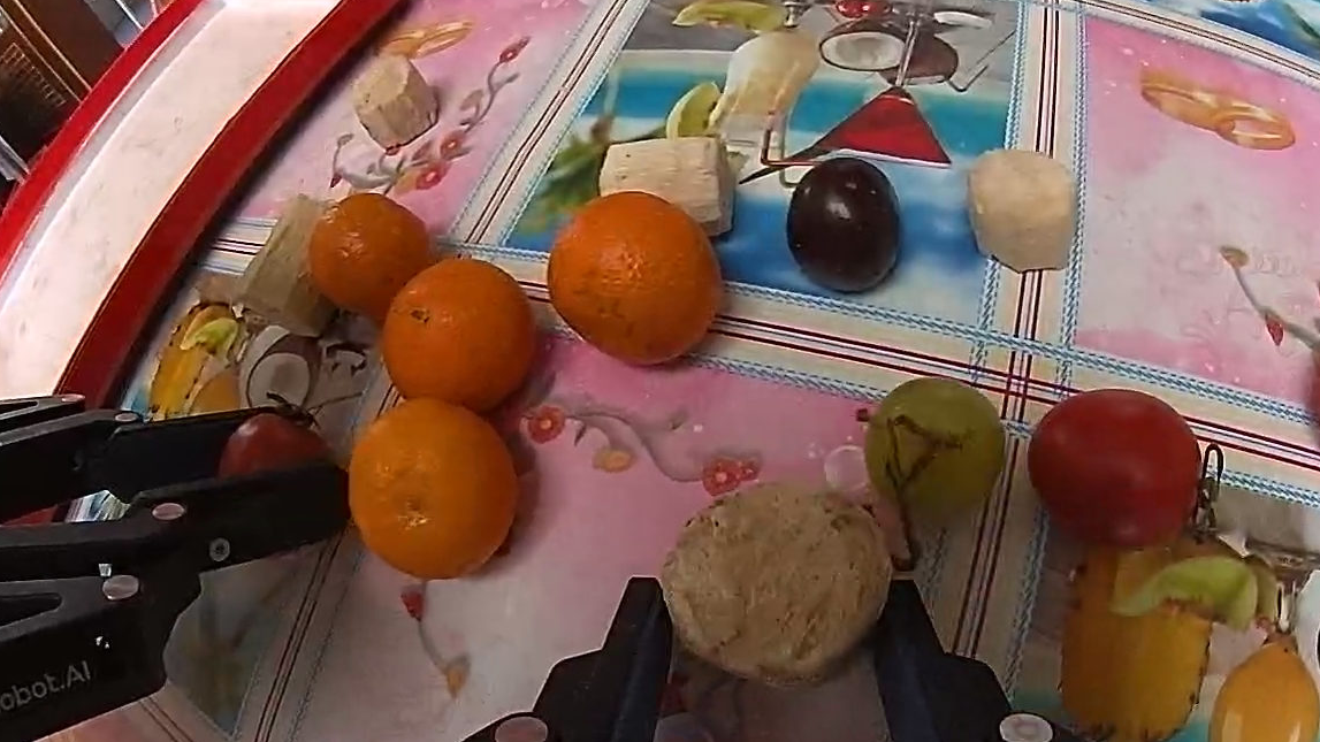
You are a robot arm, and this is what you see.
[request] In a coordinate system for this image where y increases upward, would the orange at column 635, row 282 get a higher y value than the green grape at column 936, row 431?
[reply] Yes.
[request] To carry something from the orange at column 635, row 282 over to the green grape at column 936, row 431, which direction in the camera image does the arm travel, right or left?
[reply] Right.
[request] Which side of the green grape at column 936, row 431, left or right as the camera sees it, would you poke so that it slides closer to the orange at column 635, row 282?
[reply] Right.
